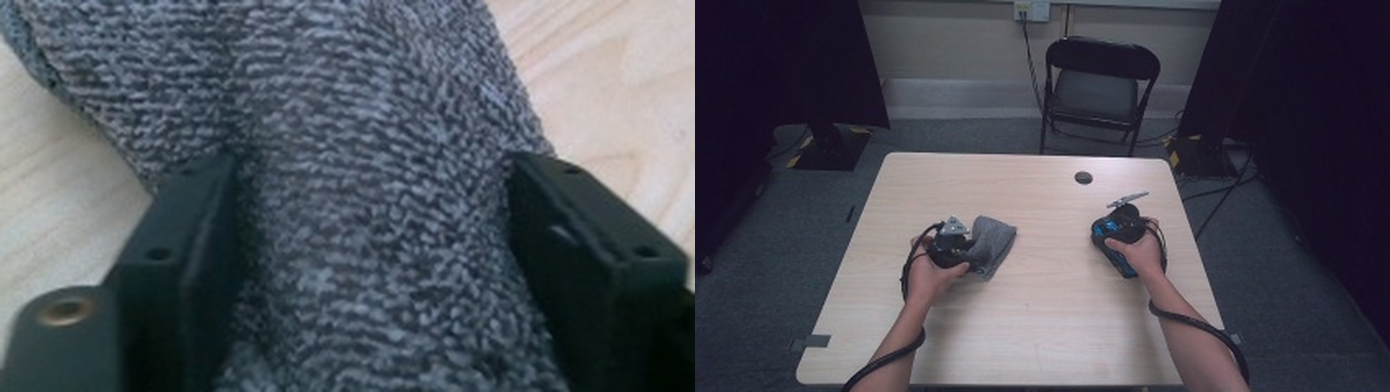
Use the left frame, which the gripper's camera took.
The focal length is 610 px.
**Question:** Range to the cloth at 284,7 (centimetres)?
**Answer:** 8.7 cm.

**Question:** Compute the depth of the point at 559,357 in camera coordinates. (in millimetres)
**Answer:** 74 mm.

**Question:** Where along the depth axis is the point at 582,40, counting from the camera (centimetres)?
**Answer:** 16.4 cm.

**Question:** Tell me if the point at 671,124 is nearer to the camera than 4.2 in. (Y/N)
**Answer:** N.

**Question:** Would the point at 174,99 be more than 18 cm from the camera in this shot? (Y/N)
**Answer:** N.

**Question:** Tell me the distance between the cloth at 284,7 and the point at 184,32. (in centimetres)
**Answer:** 1.6 cm.

